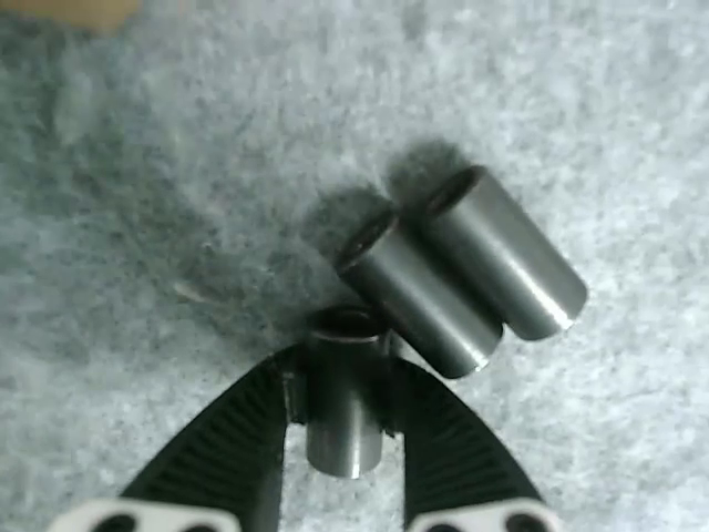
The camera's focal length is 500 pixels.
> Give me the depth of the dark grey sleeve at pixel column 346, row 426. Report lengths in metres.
0.105 metres
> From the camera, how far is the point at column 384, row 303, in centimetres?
9.5 centimetres
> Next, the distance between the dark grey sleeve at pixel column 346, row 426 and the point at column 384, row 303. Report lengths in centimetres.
2.9 centimetres
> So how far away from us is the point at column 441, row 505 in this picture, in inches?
3.1 inches
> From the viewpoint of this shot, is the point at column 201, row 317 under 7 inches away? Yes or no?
yes
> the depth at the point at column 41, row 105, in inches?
3.3 inches
